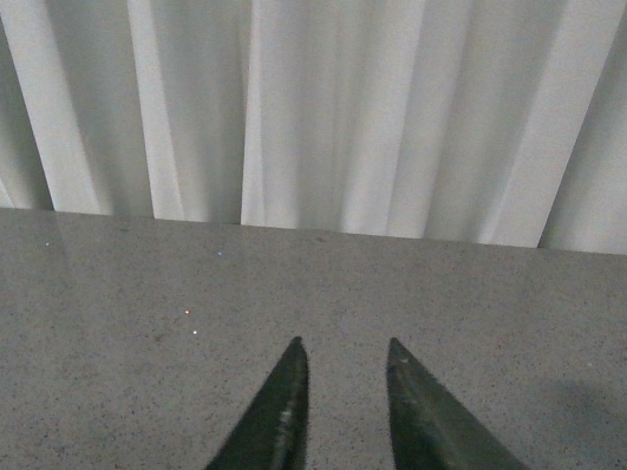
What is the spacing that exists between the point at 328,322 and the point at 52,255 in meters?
0.390

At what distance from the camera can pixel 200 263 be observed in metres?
0.617

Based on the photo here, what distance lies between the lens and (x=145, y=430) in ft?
1.246

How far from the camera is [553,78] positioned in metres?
0.551

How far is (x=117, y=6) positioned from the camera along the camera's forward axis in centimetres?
56.2

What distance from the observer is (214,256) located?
2.080ft

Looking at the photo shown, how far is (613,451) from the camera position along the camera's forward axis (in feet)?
1.262

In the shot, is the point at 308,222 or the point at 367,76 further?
the point at 308,222

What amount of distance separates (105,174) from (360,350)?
45.8 cm

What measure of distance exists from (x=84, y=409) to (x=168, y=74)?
39.0cm

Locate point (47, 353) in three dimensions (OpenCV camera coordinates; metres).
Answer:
(-0.265, 0.118, 0.453)

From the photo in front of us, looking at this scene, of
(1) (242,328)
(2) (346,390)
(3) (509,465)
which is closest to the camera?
(3) (509,465)

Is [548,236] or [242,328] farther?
[548,236]

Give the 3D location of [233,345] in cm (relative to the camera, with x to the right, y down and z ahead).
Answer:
(-8.3, 11.4, 47.8)

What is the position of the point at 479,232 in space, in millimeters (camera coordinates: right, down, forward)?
(243, -4, 697)

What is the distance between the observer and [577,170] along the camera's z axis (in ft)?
2.103

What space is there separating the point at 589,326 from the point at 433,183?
0.257 metres

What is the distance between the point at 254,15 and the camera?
53.1 centimetres

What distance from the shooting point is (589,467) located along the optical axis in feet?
1.217

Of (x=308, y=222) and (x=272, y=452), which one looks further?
(x=308, y=222)

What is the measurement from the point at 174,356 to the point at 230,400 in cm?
8.5

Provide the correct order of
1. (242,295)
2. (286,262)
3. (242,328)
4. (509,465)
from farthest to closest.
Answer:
(286,262) > (242,295) > (242,328) > (509,465)

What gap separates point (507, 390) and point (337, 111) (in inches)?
15.32
